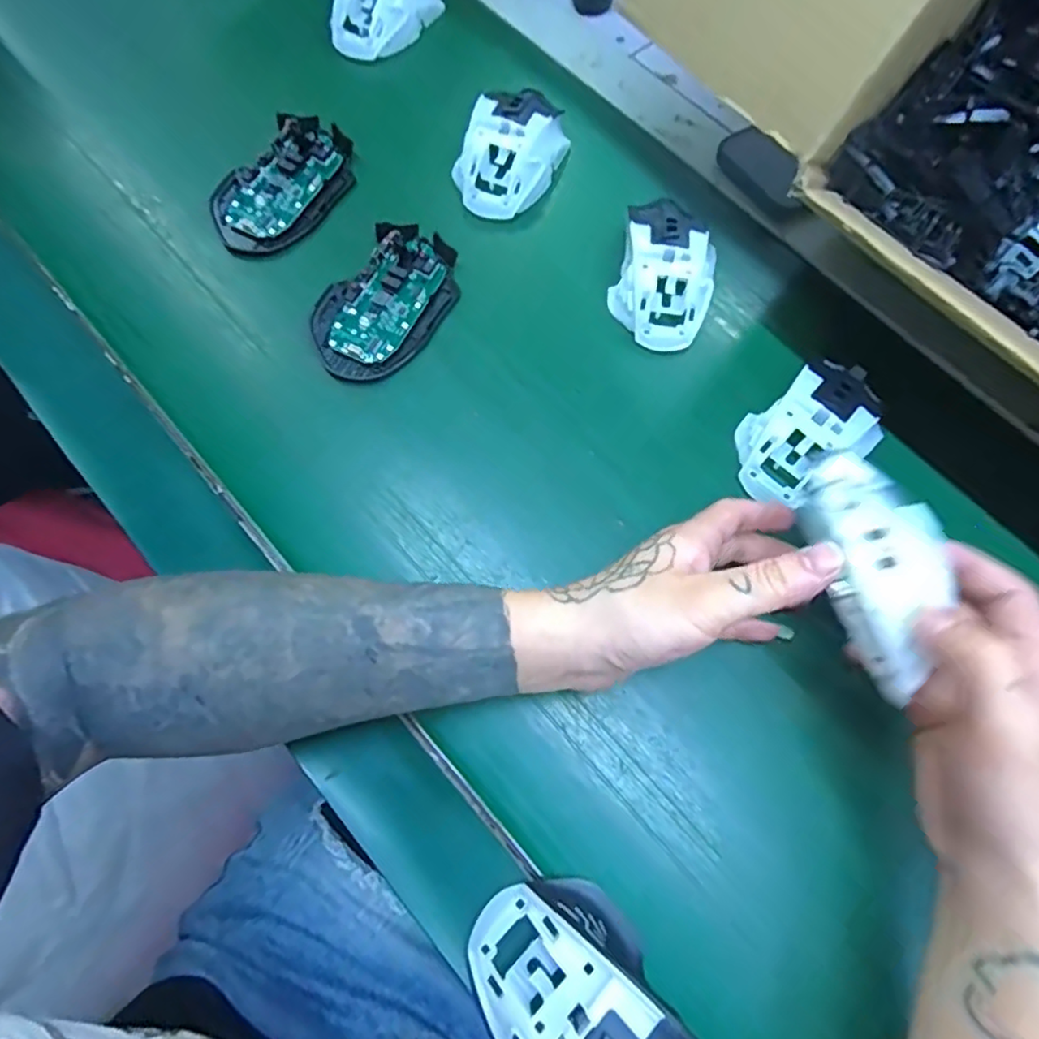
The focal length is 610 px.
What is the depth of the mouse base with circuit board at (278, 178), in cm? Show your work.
Edge pixels: (336, 125), (228, 250)
True span: about 11.7 cm
Span in the image = sqrt((336 - 228)^2 + (250 - 125)^2) = 165 px
Distance = focal length * true span / span in the image = 610 * 11.7 / 165 = 43.3 cm
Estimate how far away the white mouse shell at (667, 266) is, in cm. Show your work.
Edge pixels: (660, 198), (660, 353)
True span: about 10.4 cm
Span in the image = 353 - 198 = 155 px
Distance = focal length * true span / span in the image = 610 * 10.4 / 155 = 40.9 cm
